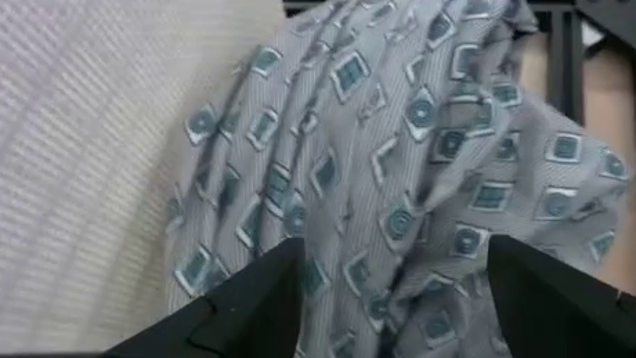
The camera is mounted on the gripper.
Estimate depth: the spot at (371, 216). [centimetres] A rough figure will do.
18
Estimate depth: the grey cloth located at (394, 252). [centimetres] A rough figure will do.
18
Estimate depth: the spot at (318, 285). [centimetres] A rough figure will do.
18
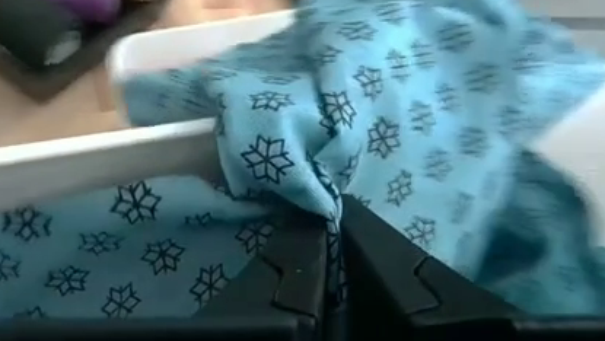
Estimate depth: the spot at (293, 163). [centimetres] A rough figure will do.
9
Estimate depth: the spot at (110, 260). [centimetres] A rough figure will do.
10
Estimate depth: the spot at (341, 267). [centimetres] A rough figure will do.
9
